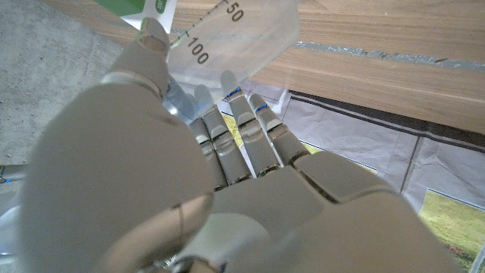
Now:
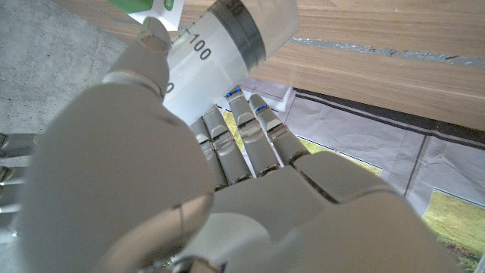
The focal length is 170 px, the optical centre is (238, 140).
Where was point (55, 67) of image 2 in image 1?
[48, 69]
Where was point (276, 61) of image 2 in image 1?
[271, 64]
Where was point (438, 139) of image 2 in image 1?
[431, 140]
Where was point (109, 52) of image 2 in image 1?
[104, 55]
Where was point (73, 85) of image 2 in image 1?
[66, 88]
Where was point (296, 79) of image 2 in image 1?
[291, 81]
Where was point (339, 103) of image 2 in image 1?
[335, 105]
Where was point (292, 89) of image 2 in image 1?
[288, 91]
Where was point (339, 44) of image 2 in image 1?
[332, 47]
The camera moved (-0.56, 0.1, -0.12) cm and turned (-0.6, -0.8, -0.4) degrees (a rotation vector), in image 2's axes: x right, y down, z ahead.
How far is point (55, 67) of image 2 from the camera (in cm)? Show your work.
Same point in image 1: (48, 69)
Lens distortion: small, but non-square pixels can throw off triangulation
Depth ~ 56.9 cm
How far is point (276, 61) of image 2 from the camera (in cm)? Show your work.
Same point in image 1: (271, 64)
Lens distortion: small, but non-square pixels can throw off triangulation
Depth ~ 40.0 cm
